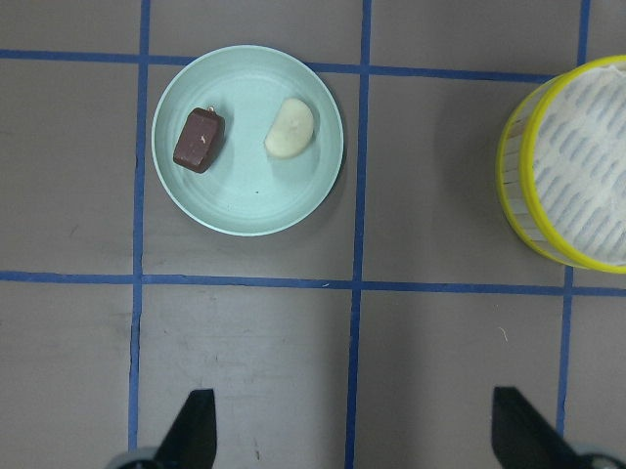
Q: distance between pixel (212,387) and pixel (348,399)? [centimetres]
15.2 cm
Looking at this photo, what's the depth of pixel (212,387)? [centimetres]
50.2 cm
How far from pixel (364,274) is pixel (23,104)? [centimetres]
41.6 cm
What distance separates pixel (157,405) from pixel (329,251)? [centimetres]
25.5 cm
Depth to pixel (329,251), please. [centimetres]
50.5 cm
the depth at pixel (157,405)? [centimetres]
50.1 cm
